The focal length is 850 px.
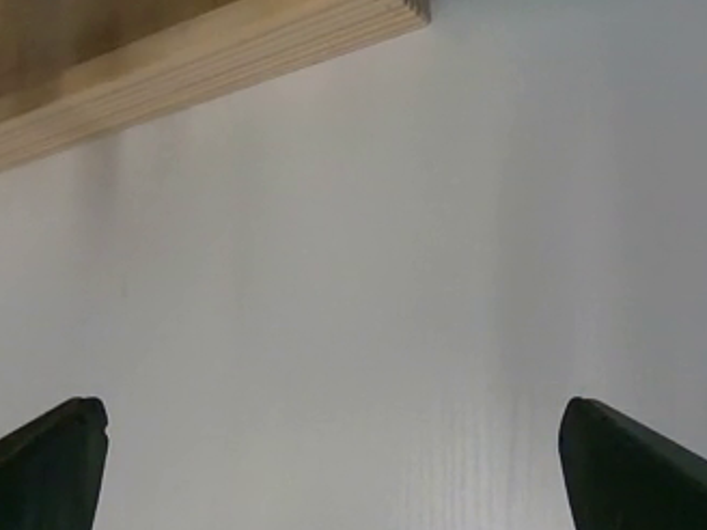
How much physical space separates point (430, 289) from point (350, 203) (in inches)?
2.38

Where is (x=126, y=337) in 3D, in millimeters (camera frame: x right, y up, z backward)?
(-126, -40, -464)

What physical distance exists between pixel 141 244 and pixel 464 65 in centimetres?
20.3

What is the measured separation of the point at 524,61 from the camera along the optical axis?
371mm

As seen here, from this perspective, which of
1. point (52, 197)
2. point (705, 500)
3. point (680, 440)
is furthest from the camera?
point (52, 197)

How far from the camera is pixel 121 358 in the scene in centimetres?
46.3

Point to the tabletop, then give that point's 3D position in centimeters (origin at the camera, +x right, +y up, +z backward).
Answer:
[352, 214], at (-0.1, 2.4, -40.3)

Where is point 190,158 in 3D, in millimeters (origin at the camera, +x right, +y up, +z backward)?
(-88, 57, -459)

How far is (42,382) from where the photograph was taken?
492 millimetres

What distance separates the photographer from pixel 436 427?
0.365m

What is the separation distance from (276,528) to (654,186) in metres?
0.229

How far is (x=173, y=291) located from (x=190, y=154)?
0.075 metres

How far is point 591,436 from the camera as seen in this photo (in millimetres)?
134

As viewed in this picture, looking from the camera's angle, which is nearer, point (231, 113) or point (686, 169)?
point (686, 169)

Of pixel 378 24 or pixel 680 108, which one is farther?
pixel 378 24

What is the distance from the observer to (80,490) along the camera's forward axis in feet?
0.438

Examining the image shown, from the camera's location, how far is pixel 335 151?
1.356ft

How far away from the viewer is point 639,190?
33.8 cm
